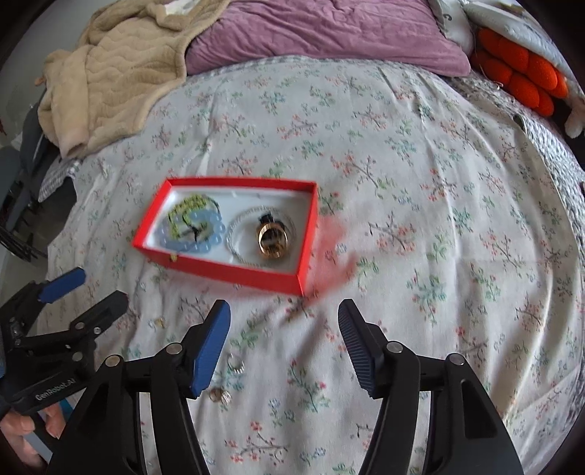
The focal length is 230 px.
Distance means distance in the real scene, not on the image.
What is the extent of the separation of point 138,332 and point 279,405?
17.9 centimetres

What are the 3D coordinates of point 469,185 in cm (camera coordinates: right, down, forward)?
(24.8, -8.4, 22.1)

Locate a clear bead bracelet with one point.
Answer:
(238, 234)

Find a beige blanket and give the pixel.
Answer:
(109, 73)

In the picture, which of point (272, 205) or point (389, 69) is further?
point (389, 69)

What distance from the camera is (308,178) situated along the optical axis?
0.884 ft

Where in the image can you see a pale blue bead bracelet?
(210, 234)

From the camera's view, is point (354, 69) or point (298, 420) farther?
point (354, 69)

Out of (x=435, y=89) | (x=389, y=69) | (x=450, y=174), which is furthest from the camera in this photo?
(x=389, y=69)

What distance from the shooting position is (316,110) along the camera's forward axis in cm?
31.0

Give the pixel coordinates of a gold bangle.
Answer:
(272, 238)

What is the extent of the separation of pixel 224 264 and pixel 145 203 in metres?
0.226

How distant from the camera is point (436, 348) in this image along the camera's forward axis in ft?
0.531

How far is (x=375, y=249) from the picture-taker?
21.6cm

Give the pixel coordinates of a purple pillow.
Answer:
[322,33]

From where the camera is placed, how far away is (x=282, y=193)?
0.217 metres

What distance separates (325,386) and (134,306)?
233 mm

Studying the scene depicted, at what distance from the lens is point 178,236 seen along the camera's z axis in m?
0.209

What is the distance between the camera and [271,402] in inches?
6.70

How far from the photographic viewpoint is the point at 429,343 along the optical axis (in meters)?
0.166

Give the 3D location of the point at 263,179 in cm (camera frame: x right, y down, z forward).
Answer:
(-2.2, -6.6, 21.2)

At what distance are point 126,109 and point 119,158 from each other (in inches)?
6.81
